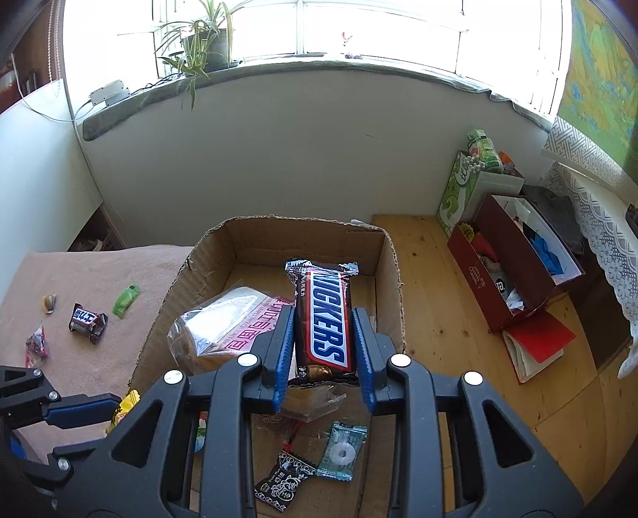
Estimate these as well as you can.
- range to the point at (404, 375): 2.8 inches
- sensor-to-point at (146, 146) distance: 20.1 inches
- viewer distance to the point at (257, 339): 3.7 inches
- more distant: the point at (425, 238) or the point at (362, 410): the point at (425, 238)
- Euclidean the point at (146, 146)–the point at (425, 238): 33.4 inches
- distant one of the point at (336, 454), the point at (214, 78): the point at (214, 78)
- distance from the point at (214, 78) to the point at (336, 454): 26.2 inches
